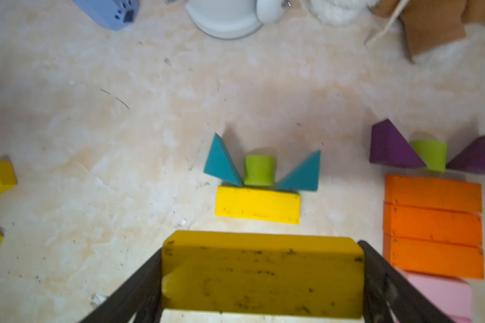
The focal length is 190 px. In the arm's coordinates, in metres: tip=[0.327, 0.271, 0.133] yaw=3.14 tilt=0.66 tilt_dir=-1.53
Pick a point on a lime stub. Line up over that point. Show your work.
Lime stub: pixel (428, 155)
Where the gripper would land: (256, 260)
Error right in the picture ≈ 0.179 m
Error up in the picture ≈ 0.068 m
Picture right, in the arm's axes = (cos(yaw), sin(yaw)) = (cos(3.14), sin(3.14)) = (-1.000, 0.002)
Picture up, in the arm's axes = (-sin(yaw), cos(yaw)) = (-0.002, -1.000)
Move = error right * picture right + error up * picture up = 0.179 * (-1.000, 0.002) + 0.068 * (-0.002, -1.000) = (-0.179, -0.068) m
Target = tip + move = (0.327, 0.271) + (-0.179, -0.068) = (0.148, 0.203) m
Distance to move = sqrt((-0.179)^2 + (-0.068)^2) = 0.191 m
Lined up already (within 0.02 m)? 0.191 >= 0.02, so no
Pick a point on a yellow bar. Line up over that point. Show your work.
Yellow bar: pixel (261, 280)
Where the gripper would land: (256, 260)
Error right in the picture ≈ 0.003 m
Error up in the picture ≈ -0.001 m
Picture right, in the arm's axes = (cos(yaw), sin(yaw)) = (cos(3.14), sin(3.14)) = (-1.000, 0.002)
Picture up, in the arm's axes = (-sin(yaw), cos(yaw)) = (-0.002, -1.000)
Move = error right * picture right + error up * picture up = 0.003 * (-1.000, 0.002) + (-0.001) * (-0.002, -1.000) = (-0.003, 0.001) m
Target = tip + move = (0.327, 0.271) + (-0.003, 0.001) = (0.324, 0.272) m
Distance to move = sqrt((-0.003)^2 + 0.001^2) = 0.003 m
Lined up already (within 0.02 m)? 0.003 < 0.02, so yes
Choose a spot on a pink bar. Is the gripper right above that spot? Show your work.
Pink bar: pixel (442, 295)
Where the gripper would land: (256, 260)
Error right in the picture ≈ 0.177 m
Error up in the picture ≈ -0.060 m
Picture right, in the arm's axes = (cos(yaw), sin(yaw)) = (cos(3.14), sin(3.14)) = (-1.000, 0.002)
Picture up, in the arm's axes = (-sin(yaw), cos(yaw)) = (-0.002, -1.000)
Move = error right * picture right + error up * picture up = 0.177 * (-1.000, 0.002) + (-0.060) * (-0.002, -1.000) = (-0.177, 0.060) m
Target = tip + move = (0.327, 0.271) + (-0.177, 0.060) = (0.150, 0.331) m
Distance to move = sqrt((-0.177)^2 + 0.060^2) = 0.187 m
Lined up (within 0.02 m)? 0.187 >= 0.02, so no
